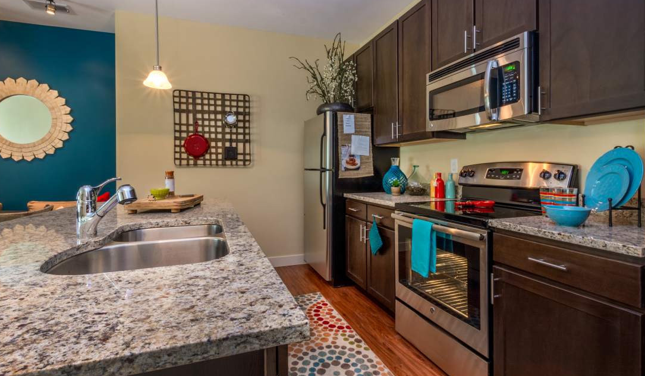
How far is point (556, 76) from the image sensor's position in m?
1.48

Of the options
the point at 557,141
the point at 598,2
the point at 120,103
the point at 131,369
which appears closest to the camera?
the point at 131,369

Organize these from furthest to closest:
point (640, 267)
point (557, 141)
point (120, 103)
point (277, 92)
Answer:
point (277, 92)
point (120, 103)
point (557, 141)
point (640, 267)

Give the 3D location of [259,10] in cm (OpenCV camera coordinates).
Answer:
(-63, -177, 301)

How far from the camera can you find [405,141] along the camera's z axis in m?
2.60

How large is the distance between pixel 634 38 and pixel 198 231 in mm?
1980

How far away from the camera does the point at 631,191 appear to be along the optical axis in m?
1.27

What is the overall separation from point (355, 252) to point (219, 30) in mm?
2771

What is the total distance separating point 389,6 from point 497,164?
1.90 m

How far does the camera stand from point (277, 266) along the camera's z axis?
3594 mm

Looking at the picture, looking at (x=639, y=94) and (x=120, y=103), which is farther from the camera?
(x=120, y=103)

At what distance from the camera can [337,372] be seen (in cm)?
178

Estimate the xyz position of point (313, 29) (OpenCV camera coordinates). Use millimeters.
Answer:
(-107, -1799, 3466)

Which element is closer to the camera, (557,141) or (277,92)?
(557,141)

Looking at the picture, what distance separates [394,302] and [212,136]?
95.1 inches

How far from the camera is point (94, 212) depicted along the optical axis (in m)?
1.17

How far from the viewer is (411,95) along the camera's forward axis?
8.09 ft

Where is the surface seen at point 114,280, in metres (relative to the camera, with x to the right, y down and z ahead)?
(-0.48, 0.22, 0.70)

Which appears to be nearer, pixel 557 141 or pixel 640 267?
pixel 640 267

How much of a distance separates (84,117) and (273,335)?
13.4ft

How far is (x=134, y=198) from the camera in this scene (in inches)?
46.2

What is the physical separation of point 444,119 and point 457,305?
117cm

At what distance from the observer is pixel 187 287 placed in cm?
67
